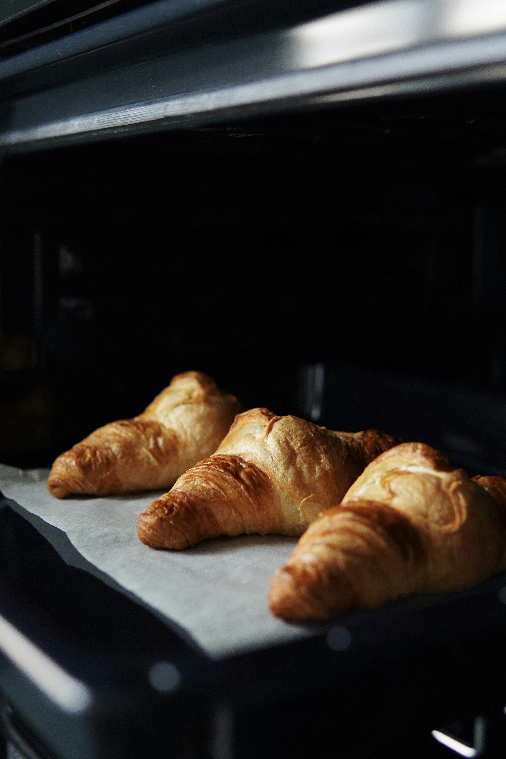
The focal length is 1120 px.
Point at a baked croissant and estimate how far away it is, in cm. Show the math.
Position in the image: (260, 481)
Edges: (137, 529), (388, 435)
Apparent span = √((388 − 137)² + (529 − 435)²) = 268 px
Physical span ≈ 13.0 cm
Distance = focal length × physical span ÷ apparent span = 1120 × 13.0 ÷ 268 = 54.3 cm
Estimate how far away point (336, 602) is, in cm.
44.7
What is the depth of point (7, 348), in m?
0.71
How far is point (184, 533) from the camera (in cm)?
52.6
